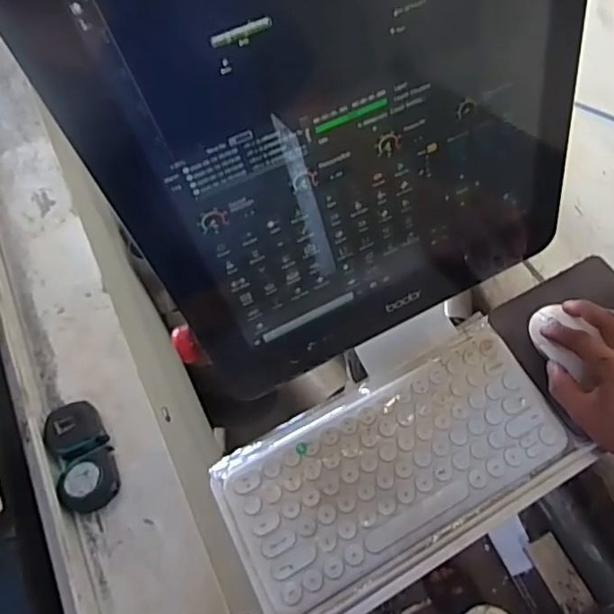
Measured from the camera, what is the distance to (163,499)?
0.886 meters

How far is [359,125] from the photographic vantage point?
14.83 inches

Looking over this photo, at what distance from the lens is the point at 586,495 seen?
1401mm

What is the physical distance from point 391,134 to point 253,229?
0.111 meters

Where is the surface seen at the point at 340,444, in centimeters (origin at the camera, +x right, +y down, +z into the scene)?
(3.2, 12.1, 53.5)

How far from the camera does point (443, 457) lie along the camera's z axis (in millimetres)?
518

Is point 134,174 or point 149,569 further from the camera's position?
point 149,569

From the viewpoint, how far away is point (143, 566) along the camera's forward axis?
2.848 ft

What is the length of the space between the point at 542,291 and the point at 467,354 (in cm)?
11.2

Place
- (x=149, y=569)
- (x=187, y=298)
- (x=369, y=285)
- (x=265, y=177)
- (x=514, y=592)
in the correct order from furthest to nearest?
(x=514, y=592) → (x=149, y=569) → (x=369, y=285) → (x=187, y=298) → (x=265, y=177)

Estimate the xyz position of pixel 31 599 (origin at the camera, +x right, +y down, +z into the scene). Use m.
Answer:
(-0.346, 0.374, 0.834)

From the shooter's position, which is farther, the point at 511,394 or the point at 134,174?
the point at 511,394

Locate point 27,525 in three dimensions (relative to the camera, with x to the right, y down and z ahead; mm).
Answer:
(-380, 302, 899)

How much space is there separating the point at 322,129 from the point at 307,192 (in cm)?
4.5

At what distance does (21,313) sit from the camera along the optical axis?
1.104 metres

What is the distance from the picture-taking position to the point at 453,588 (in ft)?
4.831

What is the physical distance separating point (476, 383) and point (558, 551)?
114.4 cm

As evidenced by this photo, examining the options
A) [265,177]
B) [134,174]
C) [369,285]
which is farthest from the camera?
[369,285]

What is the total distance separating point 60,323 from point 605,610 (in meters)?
1.310

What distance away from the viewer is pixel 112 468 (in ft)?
3.009

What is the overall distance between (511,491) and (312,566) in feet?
0.586

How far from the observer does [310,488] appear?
522mm
